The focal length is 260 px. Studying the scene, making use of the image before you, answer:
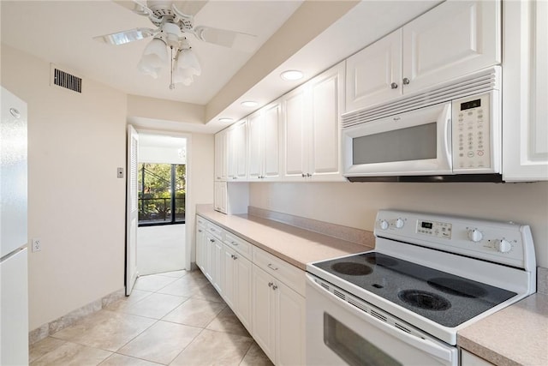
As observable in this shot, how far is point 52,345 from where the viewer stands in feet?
7.43

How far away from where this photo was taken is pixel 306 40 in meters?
1.53

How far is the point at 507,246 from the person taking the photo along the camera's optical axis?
3.57ft

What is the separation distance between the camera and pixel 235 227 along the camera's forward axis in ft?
8.71

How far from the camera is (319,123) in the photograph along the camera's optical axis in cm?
186

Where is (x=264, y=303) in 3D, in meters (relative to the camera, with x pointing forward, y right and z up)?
(1.96, -0.07, -0.91)

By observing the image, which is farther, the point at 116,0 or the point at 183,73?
the point at 183,73

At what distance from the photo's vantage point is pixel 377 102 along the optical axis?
142 cm

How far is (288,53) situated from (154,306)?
9.72 feet

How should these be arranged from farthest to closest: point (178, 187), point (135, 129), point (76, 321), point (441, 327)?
point (178, 187) → point (135, 129) → point (76, 321) → point (441, 327)

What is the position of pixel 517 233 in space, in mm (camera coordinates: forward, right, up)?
(1072, 1011, -210)

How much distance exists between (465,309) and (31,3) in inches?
111

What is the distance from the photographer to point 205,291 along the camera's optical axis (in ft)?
11.0

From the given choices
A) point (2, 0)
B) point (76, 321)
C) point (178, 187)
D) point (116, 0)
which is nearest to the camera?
point (116, 0)

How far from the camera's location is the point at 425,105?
118 cm

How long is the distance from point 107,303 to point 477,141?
12.1ft

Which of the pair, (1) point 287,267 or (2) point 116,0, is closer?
(2) point 116,0

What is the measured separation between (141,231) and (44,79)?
5.66m

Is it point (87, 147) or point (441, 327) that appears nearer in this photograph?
point (441, 327)

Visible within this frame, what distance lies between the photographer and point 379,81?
4.60ft

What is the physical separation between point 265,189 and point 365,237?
1740 mm

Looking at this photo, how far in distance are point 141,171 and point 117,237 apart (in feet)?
17.3

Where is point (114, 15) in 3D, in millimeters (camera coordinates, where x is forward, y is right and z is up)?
(1728, -1067, 1116)
